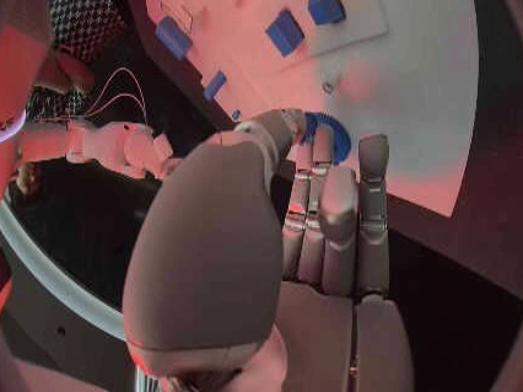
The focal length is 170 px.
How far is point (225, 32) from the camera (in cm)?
15.6
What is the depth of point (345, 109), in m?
0.138
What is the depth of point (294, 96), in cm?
17.7
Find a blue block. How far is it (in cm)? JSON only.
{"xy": [285, 32], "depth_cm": 9.5}
